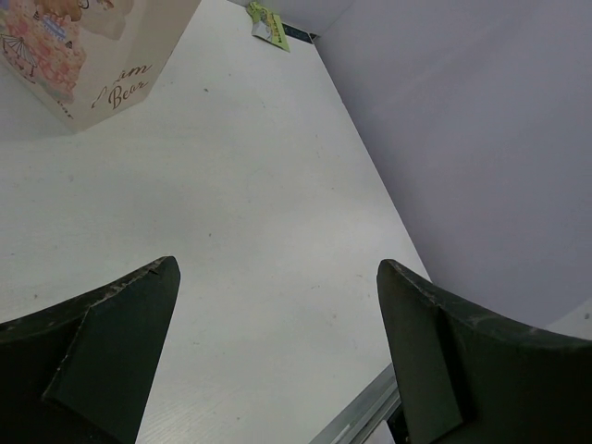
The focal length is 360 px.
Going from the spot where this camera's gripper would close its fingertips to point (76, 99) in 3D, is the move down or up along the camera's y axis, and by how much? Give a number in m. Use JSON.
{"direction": "up", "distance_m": 0.136}

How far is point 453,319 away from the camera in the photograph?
3.23 inches

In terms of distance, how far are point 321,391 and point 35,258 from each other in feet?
1.128

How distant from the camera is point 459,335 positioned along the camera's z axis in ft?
0.253

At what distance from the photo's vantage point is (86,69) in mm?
314

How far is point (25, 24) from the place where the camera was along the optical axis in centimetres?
30.7

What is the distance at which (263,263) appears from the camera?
47.2cm

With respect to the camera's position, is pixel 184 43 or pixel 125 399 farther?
pixel 184 43

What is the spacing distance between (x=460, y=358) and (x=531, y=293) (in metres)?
0.766

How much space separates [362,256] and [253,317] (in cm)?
26.4

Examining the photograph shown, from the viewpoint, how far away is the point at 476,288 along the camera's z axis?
760 mm

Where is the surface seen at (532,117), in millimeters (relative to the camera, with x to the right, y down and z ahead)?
(441, -197, 651)

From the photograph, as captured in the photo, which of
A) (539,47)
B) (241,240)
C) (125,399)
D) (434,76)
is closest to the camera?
(125,399)

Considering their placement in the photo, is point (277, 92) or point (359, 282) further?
point (277, 92)

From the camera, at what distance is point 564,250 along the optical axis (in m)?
0.653

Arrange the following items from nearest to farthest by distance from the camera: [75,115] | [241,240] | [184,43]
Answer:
[75,115], [241,240], [184,43]

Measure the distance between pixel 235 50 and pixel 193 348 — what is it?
0.498m

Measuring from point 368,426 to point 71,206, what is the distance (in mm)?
443

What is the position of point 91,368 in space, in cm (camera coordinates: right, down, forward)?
(-4.7, 3.4, 8.5)

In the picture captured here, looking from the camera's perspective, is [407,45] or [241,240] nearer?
[241,240]

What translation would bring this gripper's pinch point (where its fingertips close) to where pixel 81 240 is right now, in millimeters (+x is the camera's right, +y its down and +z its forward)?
(-188, -3, 186)

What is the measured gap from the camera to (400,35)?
2.541ft

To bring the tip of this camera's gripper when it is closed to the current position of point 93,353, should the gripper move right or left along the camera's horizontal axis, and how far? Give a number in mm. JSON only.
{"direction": "left", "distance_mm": 42}

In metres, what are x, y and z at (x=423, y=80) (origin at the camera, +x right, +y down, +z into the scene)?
(0.282, -0.307, 0.760)

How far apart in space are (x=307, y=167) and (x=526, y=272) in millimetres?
476

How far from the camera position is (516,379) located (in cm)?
5.7

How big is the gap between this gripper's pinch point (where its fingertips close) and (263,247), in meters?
0.336
